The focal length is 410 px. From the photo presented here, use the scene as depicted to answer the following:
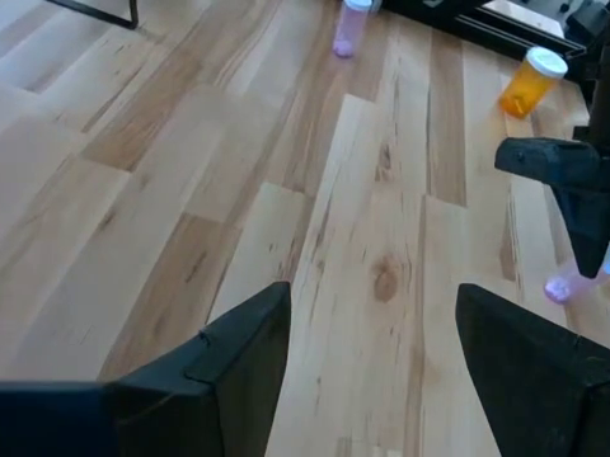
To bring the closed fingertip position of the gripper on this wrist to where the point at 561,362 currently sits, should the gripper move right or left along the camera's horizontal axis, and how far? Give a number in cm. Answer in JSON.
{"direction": "right", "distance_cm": 2.0}

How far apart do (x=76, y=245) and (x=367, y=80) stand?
12.59 inches

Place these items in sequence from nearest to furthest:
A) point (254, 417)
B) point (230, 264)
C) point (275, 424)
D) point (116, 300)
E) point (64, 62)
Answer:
point (254, 417), point (275, 424), point (116, 300), point (230, 264), point (64, 62)

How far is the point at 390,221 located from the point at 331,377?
0.456 feet

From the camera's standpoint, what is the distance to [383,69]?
1.507 ft

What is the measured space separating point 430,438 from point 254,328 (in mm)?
223

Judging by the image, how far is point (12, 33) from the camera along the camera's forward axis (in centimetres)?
36.7

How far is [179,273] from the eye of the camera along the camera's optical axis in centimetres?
27.8

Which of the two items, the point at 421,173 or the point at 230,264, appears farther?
the point at 421,173

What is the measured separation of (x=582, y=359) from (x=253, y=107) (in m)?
0.35

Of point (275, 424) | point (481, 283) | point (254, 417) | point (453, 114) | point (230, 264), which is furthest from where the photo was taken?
point (453, 114)

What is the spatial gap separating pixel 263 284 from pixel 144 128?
162 millimetres

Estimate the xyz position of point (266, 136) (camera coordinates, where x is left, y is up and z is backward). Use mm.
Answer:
(32, 79, -361)

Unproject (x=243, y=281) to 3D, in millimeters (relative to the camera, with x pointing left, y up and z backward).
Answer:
(41, -36, -283)

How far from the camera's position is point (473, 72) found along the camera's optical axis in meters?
0.50

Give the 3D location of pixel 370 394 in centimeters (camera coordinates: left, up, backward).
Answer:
(-4.2, -10.6, -25.8)

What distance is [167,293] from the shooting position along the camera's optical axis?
26.9 cm

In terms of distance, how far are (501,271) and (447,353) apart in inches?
3.81

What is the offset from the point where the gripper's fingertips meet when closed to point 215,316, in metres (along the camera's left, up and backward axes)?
(0.077, -0.036, -0.159)

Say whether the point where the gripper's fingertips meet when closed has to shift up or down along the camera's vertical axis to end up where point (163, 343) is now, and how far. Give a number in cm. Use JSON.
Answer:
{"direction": "down", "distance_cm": 4.9}

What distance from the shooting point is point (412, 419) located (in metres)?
0.25

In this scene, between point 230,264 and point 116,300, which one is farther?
point 230,264

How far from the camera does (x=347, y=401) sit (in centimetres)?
25.3

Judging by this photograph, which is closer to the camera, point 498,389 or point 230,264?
point 498,389

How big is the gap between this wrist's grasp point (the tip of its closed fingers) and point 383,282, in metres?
0.20

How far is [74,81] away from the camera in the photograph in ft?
1.15

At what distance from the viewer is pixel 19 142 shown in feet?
1.01
